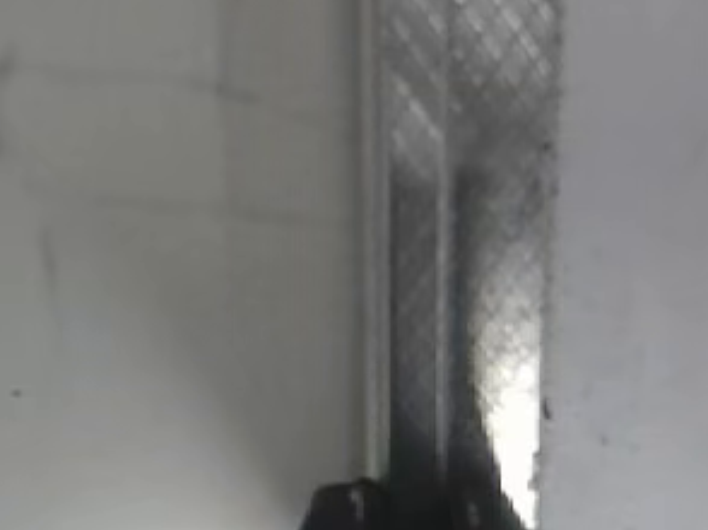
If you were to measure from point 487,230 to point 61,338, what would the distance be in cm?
4.3

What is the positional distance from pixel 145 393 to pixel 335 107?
0.113ft

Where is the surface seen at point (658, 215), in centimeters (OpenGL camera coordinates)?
(3.1, 0.5, -11.8)

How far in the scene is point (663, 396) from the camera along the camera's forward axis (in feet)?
0.409

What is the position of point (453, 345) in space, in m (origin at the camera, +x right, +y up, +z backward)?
(0.010, -0.008, -0.118)

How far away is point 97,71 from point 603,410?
0.062 metres

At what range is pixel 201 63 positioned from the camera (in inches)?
4.30

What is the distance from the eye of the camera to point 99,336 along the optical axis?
0.117 meters

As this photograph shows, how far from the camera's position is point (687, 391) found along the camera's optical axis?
4.92 inches

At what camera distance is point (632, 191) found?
11.7 cm

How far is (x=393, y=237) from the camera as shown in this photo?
115 millimetres

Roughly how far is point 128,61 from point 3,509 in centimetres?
4.8

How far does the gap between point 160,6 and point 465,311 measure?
4.1 cm

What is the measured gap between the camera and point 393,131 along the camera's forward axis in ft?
0.367

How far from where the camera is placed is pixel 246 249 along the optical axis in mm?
115

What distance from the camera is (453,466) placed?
4.77 inches

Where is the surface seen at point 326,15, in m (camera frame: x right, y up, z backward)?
(-0.003, 0.023, -0.109)
